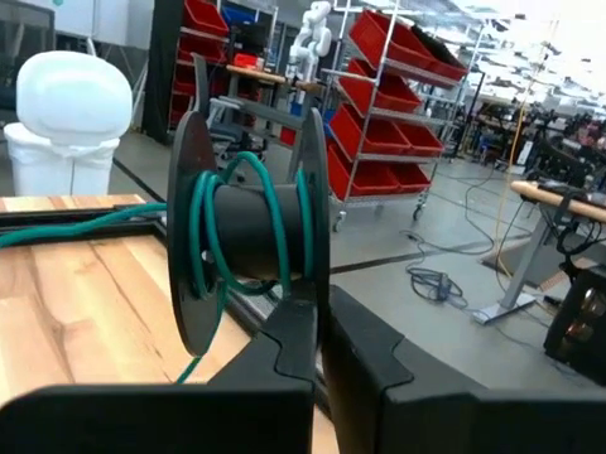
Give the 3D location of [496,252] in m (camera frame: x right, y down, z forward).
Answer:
(1.574, 0.212, 3.405)

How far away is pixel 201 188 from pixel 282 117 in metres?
3.459

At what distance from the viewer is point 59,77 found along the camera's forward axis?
1.482 meters

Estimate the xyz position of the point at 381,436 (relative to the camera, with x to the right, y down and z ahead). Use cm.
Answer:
(1.2, 3.1, 6.1)

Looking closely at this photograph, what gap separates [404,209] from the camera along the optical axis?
4.148 m

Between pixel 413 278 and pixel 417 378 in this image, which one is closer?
pixel 417 378

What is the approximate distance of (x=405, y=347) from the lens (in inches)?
2.78

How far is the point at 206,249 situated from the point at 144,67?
4995 mm

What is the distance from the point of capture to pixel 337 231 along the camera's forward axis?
315.9cm

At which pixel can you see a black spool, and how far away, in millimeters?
[246, 240], 115 millimeters

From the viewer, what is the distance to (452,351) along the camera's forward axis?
77.16 inches

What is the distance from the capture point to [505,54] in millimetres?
5201

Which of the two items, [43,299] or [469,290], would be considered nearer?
[43,299]

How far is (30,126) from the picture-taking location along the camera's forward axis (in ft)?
5.051

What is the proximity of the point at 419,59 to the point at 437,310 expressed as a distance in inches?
71.26

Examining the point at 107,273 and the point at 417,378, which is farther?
the point at 107,273

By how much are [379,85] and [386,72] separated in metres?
0.155

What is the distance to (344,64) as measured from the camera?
127.94 inches
